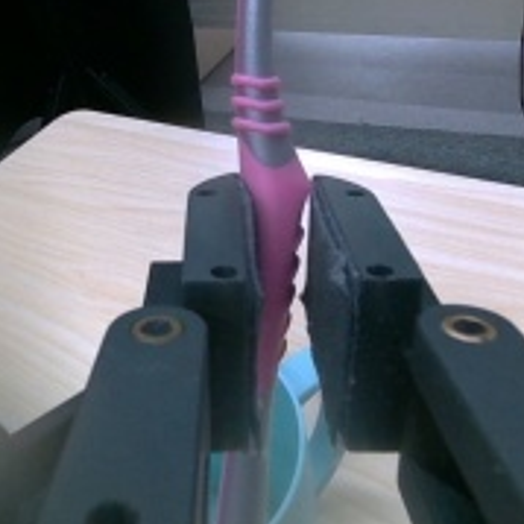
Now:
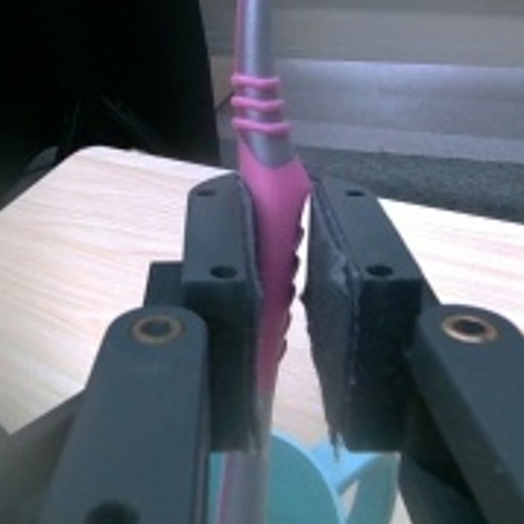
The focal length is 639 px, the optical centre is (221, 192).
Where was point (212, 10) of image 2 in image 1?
out of view
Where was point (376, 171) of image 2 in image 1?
[357, 142]
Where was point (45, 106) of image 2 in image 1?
[29, 76]
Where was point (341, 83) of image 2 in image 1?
[324, 55]
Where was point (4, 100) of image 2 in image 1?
out of view
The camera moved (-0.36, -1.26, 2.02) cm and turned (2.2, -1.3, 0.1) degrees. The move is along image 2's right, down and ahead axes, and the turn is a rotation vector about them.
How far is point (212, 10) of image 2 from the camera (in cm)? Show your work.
Match in image 1: out of view, so can't triangulate
Estimated depth ≈ 166.3 cm
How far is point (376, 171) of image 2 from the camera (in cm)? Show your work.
Match in image 1: (357, 142)
Lens distortion: small
Without the rotation = (357, 142) rotated by (-2.2, 1.3, -0.1) degrees = (372, 166)
Disparity in y = 166 − 171 = -5 px, too small to triangulate
Estimated depth ≈ 165.9 cm
